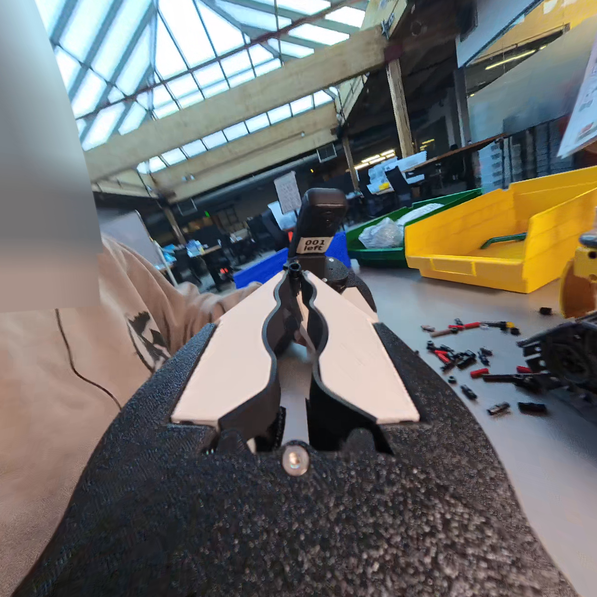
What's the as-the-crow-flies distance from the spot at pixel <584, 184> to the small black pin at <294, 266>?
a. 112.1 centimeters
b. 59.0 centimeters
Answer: b
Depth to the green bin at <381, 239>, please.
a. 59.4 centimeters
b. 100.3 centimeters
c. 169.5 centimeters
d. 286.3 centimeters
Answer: a
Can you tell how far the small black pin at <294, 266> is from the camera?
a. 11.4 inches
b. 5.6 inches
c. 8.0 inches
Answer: b
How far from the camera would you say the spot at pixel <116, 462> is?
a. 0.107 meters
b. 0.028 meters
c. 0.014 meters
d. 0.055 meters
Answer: d
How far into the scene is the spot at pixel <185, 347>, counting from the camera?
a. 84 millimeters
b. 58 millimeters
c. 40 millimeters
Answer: a
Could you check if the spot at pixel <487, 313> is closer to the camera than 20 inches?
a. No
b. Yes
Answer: b
